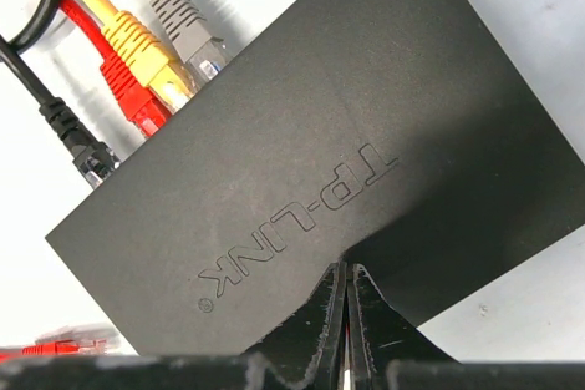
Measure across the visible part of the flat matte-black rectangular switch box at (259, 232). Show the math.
Physical size ≈ 15.5 cm
Edges: (121, 332), (507, 56)
Size in pixels = √((507 - 121)² + (332 - 56)²) = 475 px
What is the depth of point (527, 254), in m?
0.141
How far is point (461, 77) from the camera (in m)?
0.134
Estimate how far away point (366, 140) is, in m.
0.143
